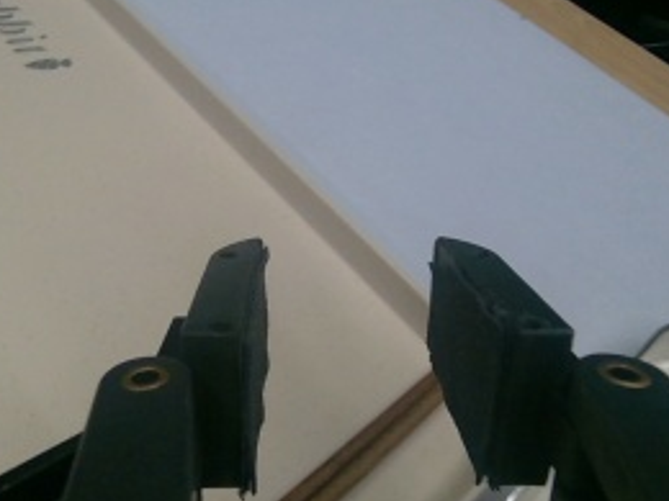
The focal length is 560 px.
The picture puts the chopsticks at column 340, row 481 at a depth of 171 millimeters.
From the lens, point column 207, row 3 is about 312 millimeters away.
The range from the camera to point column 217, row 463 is 74 millimeters.
